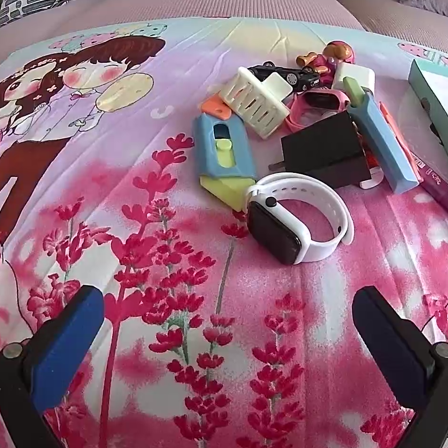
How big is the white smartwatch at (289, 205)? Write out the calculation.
Physical size ≈ 5.7 cm
Opposite edges: (271, 174), (321, 259)
Size in pixels = √((321 − 271)² + (259 − 174)²) = 99 px
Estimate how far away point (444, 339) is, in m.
0.12
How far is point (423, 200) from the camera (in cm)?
18.0
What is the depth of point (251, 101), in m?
0.20
